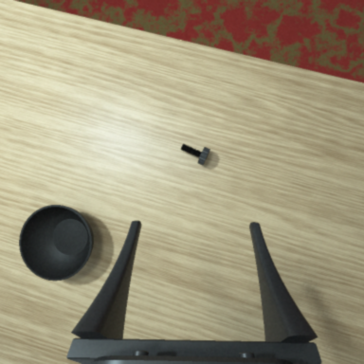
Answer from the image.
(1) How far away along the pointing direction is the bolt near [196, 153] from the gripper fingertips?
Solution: 19.8 cm.
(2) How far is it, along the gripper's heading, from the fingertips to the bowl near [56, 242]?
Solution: 11.0 cm.
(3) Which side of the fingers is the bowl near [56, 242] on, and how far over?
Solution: Left: 23.6 cm.
